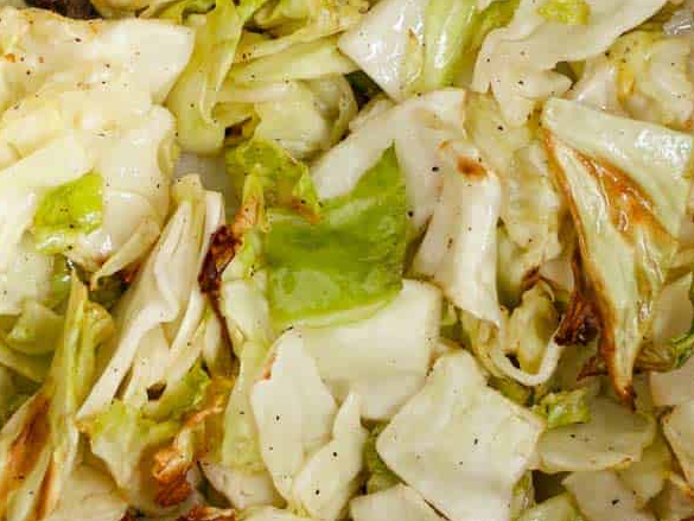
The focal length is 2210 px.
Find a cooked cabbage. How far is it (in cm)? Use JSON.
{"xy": [313, 84], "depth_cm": 34.4}
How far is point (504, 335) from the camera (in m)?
0.332
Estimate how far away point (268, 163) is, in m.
0.339
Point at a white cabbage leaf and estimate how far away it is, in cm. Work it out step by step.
Location: (621, 216)
Edges: (610, 112), (629, 389)
Size in the image = sqrt((629 - 610)**2 + (389 - 112)**2) = 278 px
Actual size ~ 4.1 cm
Depth = focal length * actual size / size in the image = 2210 * 4.1 / 278 = 32.6 cm
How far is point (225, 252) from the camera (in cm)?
32.9
